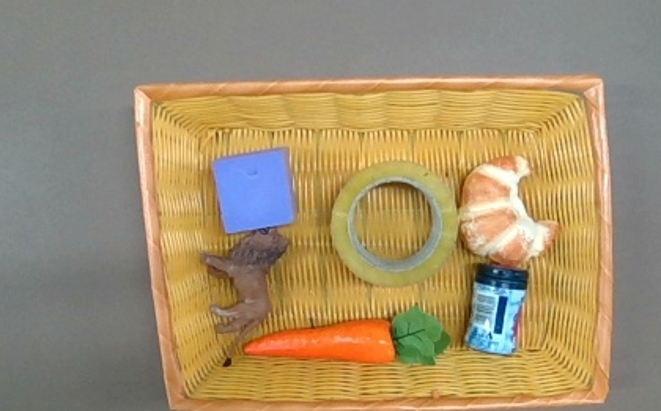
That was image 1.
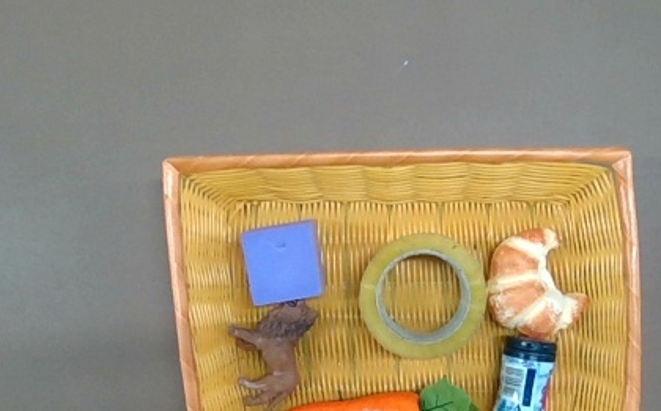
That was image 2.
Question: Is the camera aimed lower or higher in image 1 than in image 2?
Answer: lower

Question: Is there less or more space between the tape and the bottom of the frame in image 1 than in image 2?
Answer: more

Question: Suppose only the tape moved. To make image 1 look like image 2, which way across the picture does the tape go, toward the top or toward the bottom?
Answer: toward the bottom

